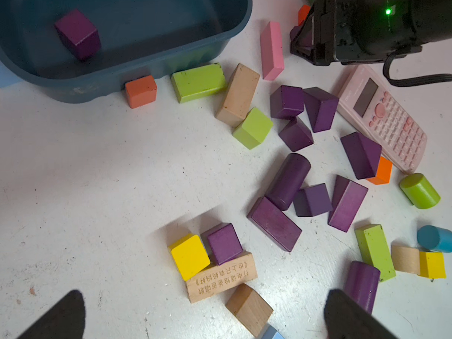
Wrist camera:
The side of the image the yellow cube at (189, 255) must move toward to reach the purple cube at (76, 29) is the left.
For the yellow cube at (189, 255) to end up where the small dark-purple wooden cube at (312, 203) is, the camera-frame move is 133 millimeters right, 39 millimeters up and 43 millimeters forward.
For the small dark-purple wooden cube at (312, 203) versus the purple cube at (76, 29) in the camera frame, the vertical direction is down.
